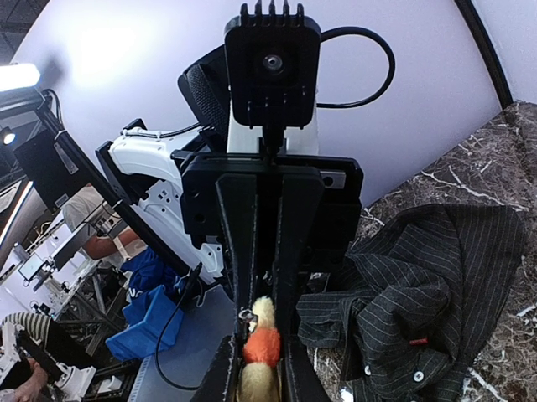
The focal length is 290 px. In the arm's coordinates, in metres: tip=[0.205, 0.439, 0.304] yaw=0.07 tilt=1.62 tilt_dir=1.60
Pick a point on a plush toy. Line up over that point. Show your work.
Plush toy: pixel (260, 384)
Spot straight below the gripper: (261, 347)
Offset right in the image ≈ 0.005 m
Offset up in the image ≈ -0.022 m
Image right, in the arm's axes = (cos(yaw), sin(yaw)) = (cos(0.07), sin(0.07)) = (0.998, 0.070)
Image up, in the arm's axes = (-sin(yaw), cos(yaw)) = (-0.070, 0.998)
Move = offset right × image right + offset up × image up = 0.005 × (0.998, 0.070) + (-0.022) × (-0.070, 0.998) = (0.007, -0.022) m
New position = tip + move = (0.205, 0.439) + (0.007, -0.022) = (0.212, 0.417) m
Distance to move = √(0.007² + (-0.022)²) = 0.023 m
Lined up to begin with (within 0.02 m)? 0.023 ≥ 0.02, so no
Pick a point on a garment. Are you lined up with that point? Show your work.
Garment: pixel (413, 305)
Spot straight below the gripper: (261, 347)
Offset right in the image ≈ 0.064 m
Offset up in the image ≈ 0.115 m
Image right, in the arm's axes = (cos(yaw), sin(yaw)) = (cos(0.07), sin(0.07)) = (0.998, 0.070)
Image up, in the arm's axes = (-sin(yaw), cos(yaw)) = (-0.070, 0.998)
Move = offset right × image right + offset up × image up = 0.064 × (0.998, 0.070) + 0.115 × (-0.070, 0.998) = (0.056, 0.119) m
New position = tip + move = (0.205, 0.439) + (0.056, 0.119) = (0.261, 0.558) m
Distance to move = √(0.056² + 0.119²) = 0.132 m
Lined up (within 0.02 m)? 0.132 ≥ 0.02, so no
